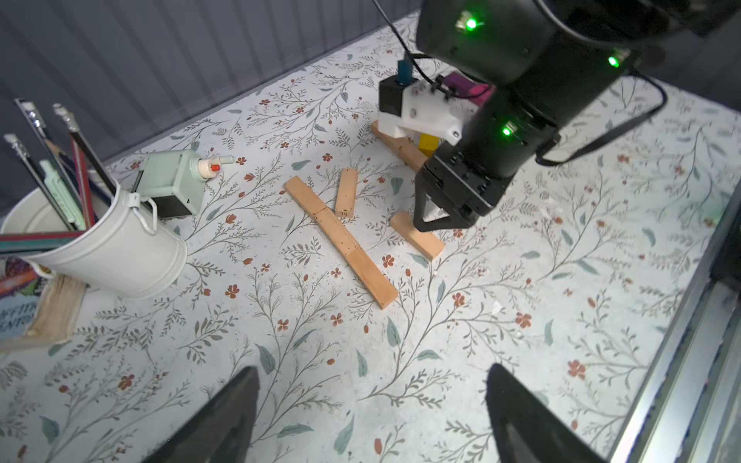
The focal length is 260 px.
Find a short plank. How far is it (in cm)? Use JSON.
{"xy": [382, 290], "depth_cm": 30.4}
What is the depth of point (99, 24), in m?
0.370
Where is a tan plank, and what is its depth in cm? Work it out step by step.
Position in the image: (425, 242)
Edges: (394, 215), (439, 254)
Apparent span = √((439 − 394)² + (254 − 215)²) = 60 px
True span ≈ 7.6 cm
Distance = focal length × true span / apparent span = 260 × 7.6 / 60 = 32.9 cm
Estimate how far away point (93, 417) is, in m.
0.258
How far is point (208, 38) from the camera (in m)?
0.456
